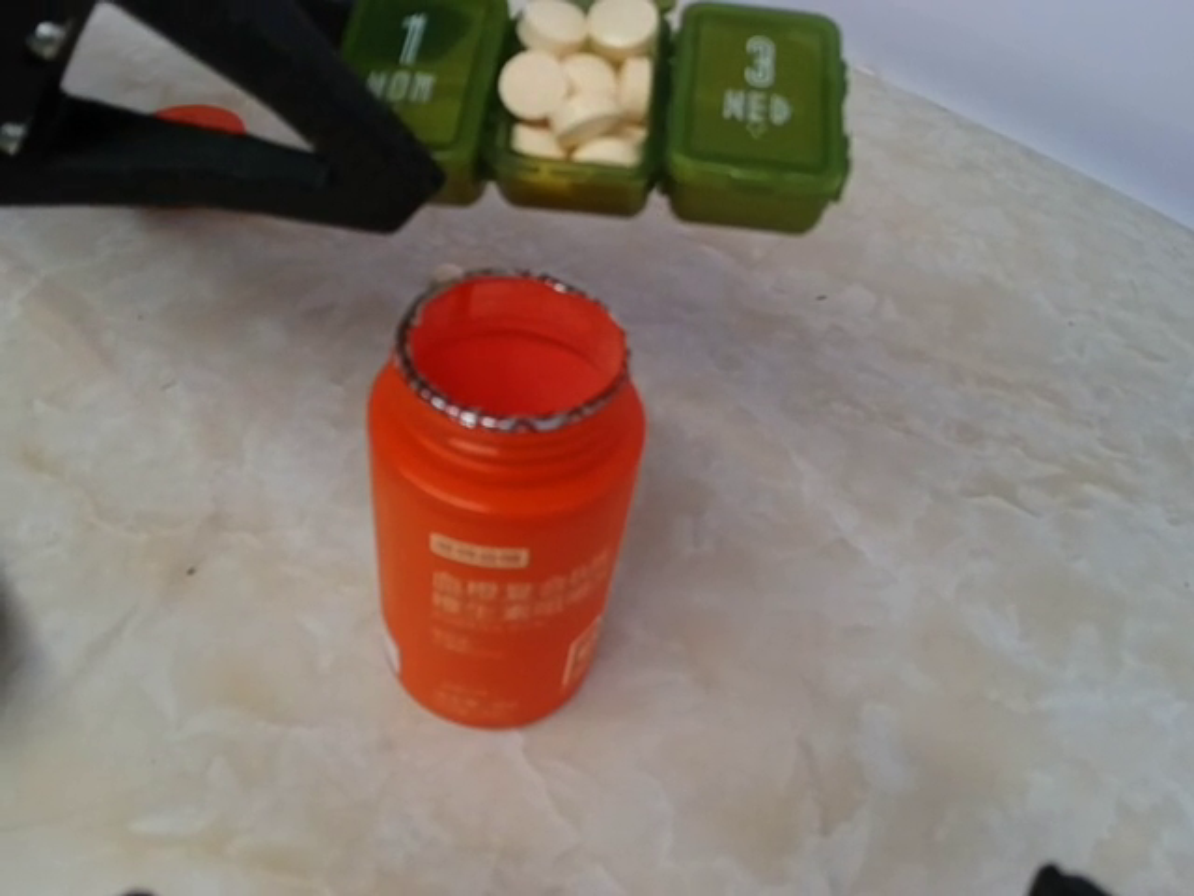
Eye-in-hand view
Select the object that is smaller in real life: the orange bottle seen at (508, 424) or the pill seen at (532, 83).
the pill
Down or up in the picture: which way must the orange bottle go to end up at the pill?
up
